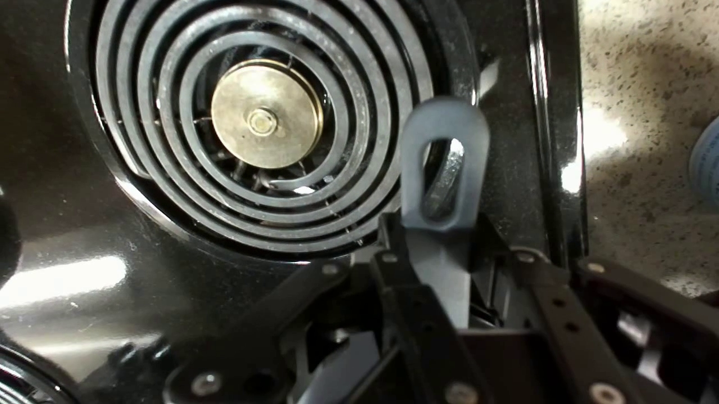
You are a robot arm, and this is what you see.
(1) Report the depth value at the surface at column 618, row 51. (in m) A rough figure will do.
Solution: 0.26 m.
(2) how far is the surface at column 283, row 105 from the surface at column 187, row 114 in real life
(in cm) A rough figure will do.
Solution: 6 cm.
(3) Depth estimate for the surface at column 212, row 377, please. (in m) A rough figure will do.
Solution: 0.08 m.
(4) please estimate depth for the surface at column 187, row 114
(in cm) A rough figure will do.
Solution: 24 cm.
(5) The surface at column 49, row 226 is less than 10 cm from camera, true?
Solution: No.
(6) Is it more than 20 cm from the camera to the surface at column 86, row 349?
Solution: Yes.
